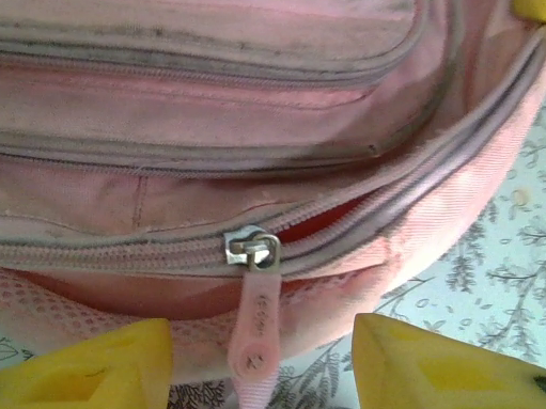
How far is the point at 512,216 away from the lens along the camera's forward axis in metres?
0.226

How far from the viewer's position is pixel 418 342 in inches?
3.09

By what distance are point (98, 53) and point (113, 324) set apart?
8.7 centimetres

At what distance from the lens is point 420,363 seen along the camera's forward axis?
0.073 m

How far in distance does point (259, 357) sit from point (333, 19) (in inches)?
4.73

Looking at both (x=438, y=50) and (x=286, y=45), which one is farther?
(x=438, y=50)

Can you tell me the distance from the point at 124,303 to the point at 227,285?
1.31 inches

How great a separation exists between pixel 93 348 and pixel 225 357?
0.168 feet

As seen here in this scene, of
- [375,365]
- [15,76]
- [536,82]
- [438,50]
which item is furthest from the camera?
[438,50]

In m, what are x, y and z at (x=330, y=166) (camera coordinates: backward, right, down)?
(-0.154, 0.021, -0.014)

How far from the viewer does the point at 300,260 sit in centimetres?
11.8

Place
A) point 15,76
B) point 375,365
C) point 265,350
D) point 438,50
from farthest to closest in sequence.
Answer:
1. point 438,50
2. point 15,76
3. point 265,350
4. point 375,365

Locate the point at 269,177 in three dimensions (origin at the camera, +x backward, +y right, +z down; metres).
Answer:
(-0.150, -0.001, -0.010)

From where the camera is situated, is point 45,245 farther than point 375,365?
Yes

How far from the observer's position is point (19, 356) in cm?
15.4

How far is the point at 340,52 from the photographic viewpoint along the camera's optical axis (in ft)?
0.496

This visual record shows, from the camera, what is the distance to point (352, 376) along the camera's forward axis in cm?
18.2

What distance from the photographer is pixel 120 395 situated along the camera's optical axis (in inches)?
2.50

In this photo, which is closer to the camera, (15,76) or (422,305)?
(15,76)

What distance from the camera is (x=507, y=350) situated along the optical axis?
203 millimetres

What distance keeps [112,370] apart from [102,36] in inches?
4.26

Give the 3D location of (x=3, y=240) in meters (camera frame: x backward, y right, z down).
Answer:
(-0.111, -0.074, 0.010)

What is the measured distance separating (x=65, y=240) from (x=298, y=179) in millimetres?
80
